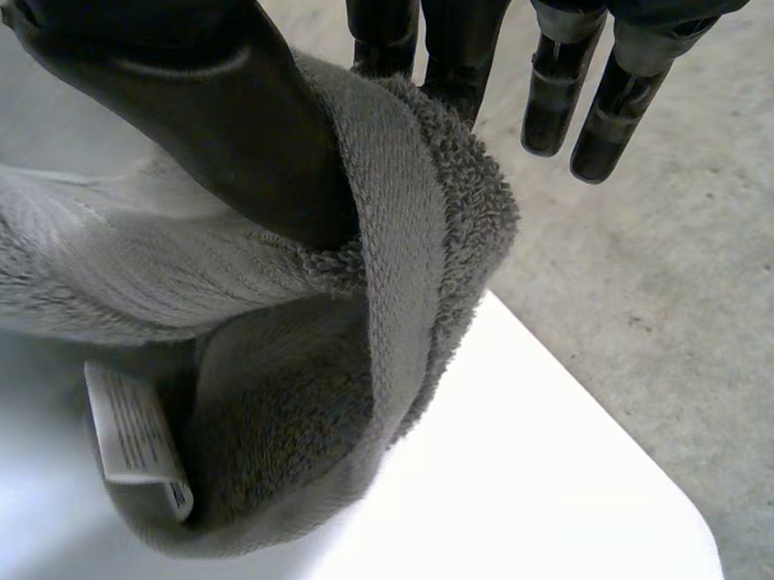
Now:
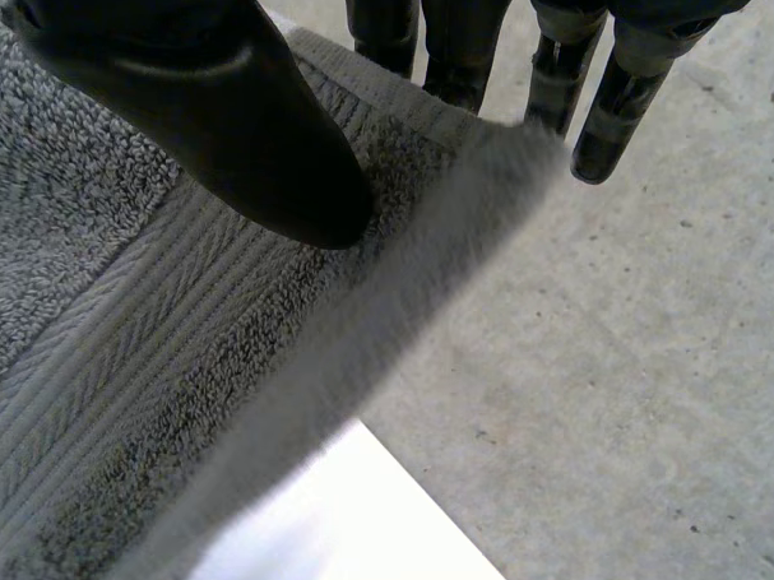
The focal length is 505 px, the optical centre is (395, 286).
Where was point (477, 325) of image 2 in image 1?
[638, 209]
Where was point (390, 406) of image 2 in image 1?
[539, 293]
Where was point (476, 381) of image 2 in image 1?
[633, 268]
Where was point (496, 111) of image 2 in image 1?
out of view
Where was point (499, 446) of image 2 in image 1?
[654, 333]
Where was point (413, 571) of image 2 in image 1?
[572, 442]
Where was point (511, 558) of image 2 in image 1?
[661, 442]
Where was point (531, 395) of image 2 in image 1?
[694, 281]
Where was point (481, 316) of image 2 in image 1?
[642, 200]
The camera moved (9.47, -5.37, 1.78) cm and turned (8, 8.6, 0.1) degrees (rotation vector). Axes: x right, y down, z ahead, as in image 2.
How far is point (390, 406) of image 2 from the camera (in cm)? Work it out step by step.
In image 1: (539, 293)
Lens distortion: small
Corrected for the turn = (539, 293) rotated by (-8, -8.6, -0.1) degrees = (461, 363)
Shift in x = 461 - 390 = 71 px
Pixels from centre = 461 - 395 = 66 px
Depth = (focal length * move right - pixels from centre * move ahead) / shift = (505 * 9.47 - 66 * 1.78) / 71 = (4782.35 - 117.48) / 71 = 4664.87 / 71 = 65.7 cm
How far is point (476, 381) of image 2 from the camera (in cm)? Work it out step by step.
In image 1: (633, 268)
Lens distortion: small
Corrected for the turn = (633, 268) rotated by (-8, -8.6, -0.1) degrees = (547, 338)
Shift in x = 547 - 476 = 71 px
Pixels from centre = 547 - 395 = 152 px
Depth = (focal length * move right - pixels from centre * move ahead) / shift = (505 * 9.47 - 152 * 1.78) / 71 = (4782.35 - 270.56) / 71 = 4511.79 / 71 = 63.5 cm
